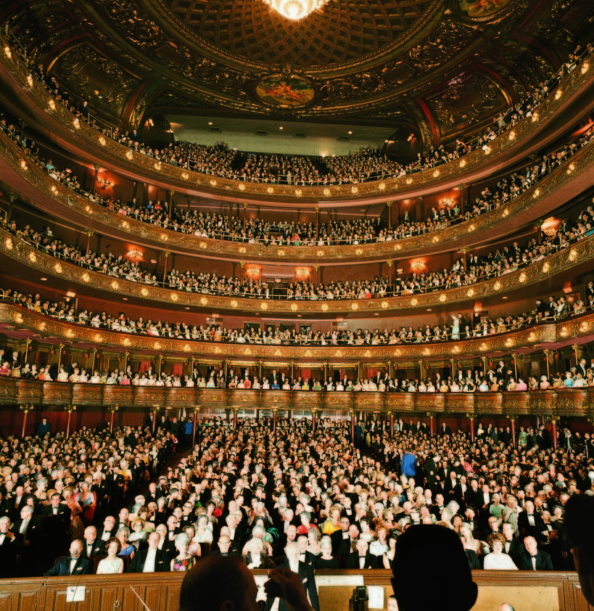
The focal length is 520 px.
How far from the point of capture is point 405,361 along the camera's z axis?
28458 mm

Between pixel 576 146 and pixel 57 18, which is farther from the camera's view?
pixel 57 18

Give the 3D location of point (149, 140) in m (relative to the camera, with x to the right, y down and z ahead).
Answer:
(-9.38, -10.48, 33.25)

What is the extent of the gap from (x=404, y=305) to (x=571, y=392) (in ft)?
40.4

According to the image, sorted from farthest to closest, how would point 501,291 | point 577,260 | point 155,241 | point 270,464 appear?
point 155,241 > point 501,291 > point 577,260 > point 270,464

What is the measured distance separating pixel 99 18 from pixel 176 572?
2623 cm

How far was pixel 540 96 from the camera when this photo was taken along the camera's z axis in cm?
2345

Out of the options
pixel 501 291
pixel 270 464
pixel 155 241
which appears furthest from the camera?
pixel 155 241

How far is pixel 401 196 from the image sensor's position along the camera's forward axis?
31092 millimetres

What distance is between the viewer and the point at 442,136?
103 ft

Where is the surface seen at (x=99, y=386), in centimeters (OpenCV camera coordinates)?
(-898, 369, 2382)

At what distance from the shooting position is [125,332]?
1017 inches

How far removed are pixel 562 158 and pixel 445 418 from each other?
13.5 m

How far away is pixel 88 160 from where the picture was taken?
27730mm

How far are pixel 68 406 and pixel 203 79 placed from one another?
64.1 feet

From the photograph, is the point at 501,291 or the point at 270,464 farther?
the point at 501,291

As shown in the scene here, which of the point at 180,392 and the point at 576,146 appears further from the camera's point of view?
the point at 180,392

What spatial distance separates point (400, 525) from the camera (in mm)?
7554

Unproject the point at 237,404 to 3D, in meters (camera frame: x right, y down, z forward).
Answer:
(-3.13, 5.24, 27.36)

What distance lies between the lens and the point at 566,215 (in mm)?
23218

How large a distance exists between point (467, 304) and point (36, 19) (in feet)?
82.6

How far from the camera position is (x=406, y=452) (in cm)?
1621

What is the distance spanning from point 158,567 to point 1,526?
2.36 meters
